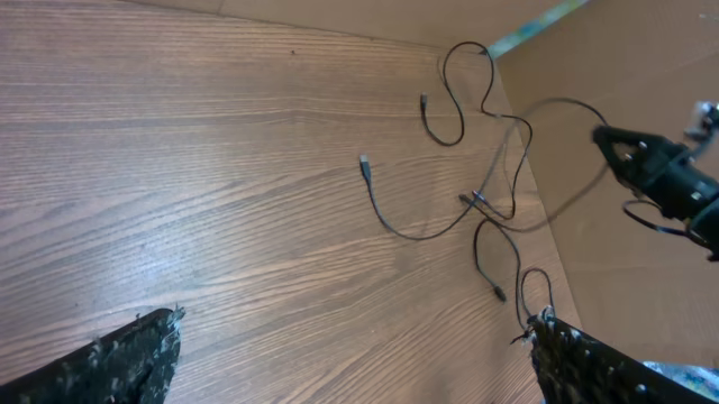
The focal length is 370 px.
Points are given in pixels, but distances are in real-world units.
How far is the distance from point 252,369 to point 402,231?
32.7cm

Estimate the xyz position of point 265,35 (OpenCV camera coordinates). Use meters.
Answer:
(-0.152, -0.268, 0.581)

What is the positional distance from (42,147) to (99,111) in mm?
70

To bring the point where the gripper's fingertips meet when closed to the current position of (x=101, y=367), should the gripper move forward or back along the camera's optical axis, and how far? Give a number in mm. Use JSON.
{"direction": "back", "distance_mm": 28}

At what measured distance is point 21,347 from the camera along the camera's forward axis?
0.34 m

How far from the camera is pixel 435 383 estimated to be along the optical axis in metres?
0.61

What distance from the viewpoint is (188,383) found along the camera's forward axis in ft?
1.34

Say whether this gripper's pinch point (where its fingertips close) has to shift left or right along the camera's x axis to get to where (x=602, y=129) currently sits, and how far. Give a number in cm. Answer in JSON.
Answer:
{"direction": "right", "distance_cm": 34.2}

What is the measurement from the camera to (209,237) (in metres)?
0.46

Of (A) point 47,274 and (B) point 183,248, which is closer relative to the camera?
(A) point 47,274

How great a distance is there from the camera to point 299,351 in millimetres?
490

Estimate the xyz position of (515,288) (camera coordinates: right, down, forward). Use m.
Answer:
(0.337, 0.189, 0.796)

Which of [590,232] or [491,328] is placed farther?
[590,232]

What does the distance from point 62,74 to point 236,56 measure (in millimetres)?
215

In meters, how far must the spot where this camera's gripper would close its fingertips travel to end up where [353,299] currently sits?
0.48

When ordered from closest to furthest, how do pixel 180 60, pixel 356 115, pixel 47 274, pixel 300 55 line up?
pixel 47 274 < pixel 180 60 < pixel 300 55 < pixel 356 115

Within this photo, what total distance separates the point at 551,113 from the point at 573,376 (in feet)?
3.16

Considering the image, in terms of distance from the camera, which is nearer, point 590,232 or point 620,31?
point 620,31

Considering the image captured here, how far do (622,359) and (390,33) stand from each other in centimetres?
75.6

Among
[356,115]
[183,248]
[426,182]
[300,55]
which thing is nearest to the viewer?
[183,248]

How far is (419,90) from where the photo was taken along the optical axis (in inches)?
30.37

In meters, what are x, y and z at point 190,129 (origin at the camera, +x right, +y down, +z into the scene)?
(-0.224, -0.096, 0.478)

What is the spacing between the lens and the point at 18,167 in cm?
36.9

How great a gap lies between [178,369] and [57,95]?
1.097 feet

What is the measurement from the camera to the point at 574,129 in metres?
0.86

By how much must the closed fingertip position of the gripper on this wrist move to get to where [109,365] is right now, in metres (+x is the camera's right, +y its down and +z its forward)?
(-0.047, -0.002, -0.026)

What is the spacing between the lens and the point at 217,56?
0.53m
